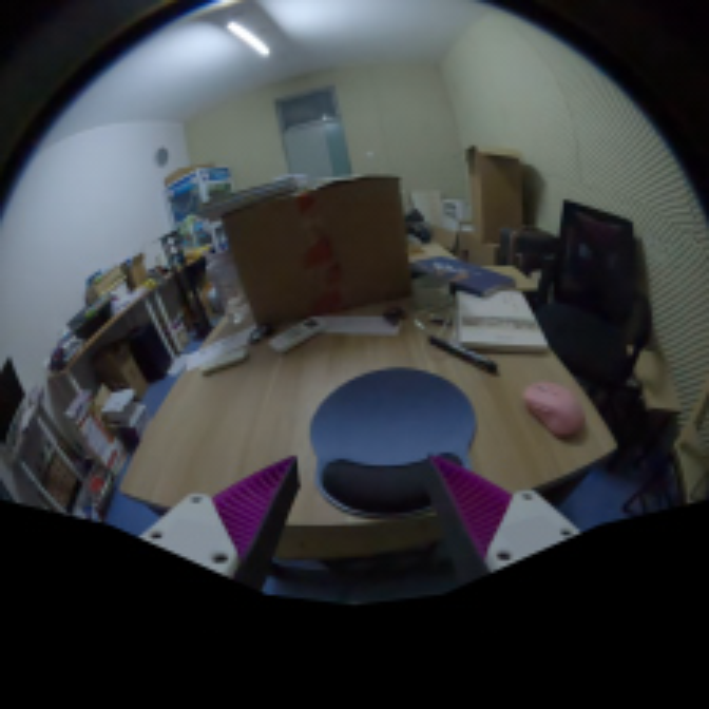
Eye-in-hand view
Where in the image do you see a wooden counter, and how far from the camera (in feet)? (254, 397), 1.5ft
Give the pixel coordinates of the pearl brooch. I can't see the pearl brooch here.
